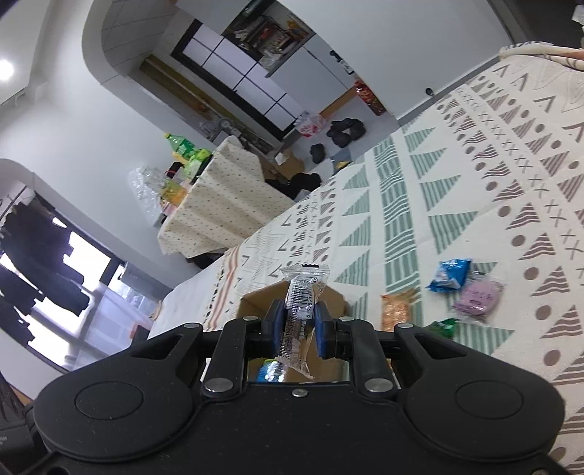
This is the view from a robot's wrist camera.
**Question:** What distance is pixel column 234, row 192 from the camera at?
**Answer:** The depth is 103.1 centimeters.

**Question:** Find the depth of pixel column 199, row 236.
**Answer:** Roughly 104.3 centimeters.

**Question:** How far does pixel column 498, row 288 lie from the point of view of this shot?
**Answer:** 20.8 centimeters or so.

**Question:** Can you tell me which is farther away, pixel column 355, row 304 or pixel column 213, row 281?
**Answer:** I'd go with pixel column 213, row 281.

**Question:** Find the distance between pixel column 199, row 236 and pixel column 213, row 281.
**Answer:** About 23.6 centimeters apart.

